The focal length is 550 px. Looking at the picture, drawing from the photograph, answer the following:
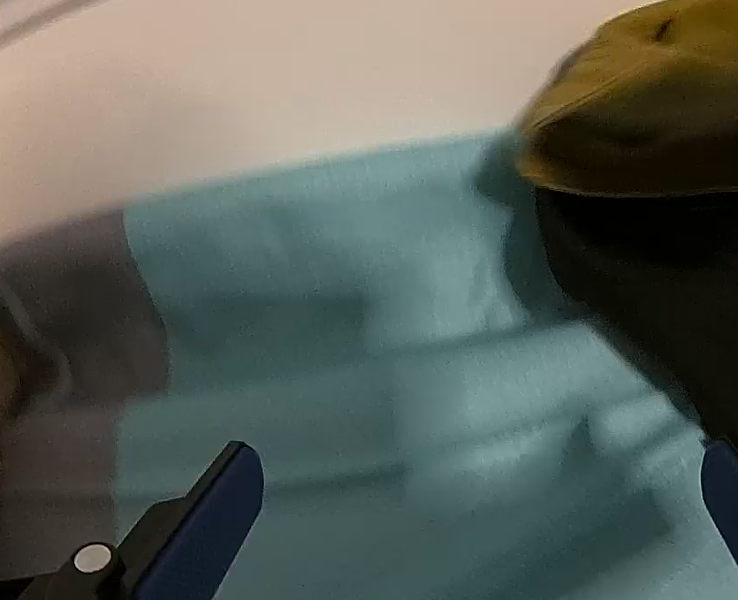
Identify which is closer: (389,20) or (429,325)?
(389,20)

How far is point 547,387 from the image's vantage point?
18.8 centimetres

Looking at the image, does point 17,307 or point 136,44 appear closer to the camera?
point 136,44

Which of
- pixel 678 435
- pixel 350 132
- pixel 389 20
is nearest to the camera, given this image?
pixel 678 435

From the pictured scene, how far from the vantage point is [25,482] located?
19.0 cm

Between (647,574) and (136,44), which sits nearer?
(647,574)

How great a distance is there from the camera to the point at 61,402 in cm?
23.6

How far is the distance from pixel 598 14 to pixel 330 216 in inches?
5.69

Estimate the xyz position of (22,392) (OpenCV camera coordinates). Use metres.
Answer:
(-0.184, 0.047, 0.243)

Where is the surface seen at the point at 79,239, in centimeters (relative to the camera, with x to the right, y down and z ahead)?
(-15.2, -3.0, 25.5)

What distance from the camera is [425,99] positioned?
0.720 feet

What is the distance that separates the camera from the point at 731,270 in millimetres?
147

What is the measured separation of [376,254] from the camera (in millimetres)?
245

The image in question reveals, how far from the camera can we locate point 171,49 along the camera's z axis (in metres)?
0.199

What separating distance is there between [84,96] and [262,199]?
9.8cm

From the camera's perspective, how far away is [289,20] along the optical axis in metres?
0.194

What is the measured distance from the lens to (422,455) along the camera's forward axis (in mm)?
180

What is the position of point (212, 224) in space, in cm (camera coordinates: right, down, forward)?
(-7.4, -3.4, 24.7)

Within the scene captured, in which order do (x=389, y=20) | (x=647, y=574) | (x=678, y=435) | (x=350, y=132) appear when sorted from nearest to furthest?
(x=647, y=574)
(x=678, y=435)
(x=389, y=20)
(x=350, y=132)

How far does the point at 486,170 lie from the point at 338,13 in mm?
91

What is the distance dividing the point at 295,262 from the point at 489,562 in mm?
157

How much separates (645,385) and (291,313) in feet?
0.518

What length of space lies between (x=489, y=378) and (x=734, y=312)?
3.60 inches
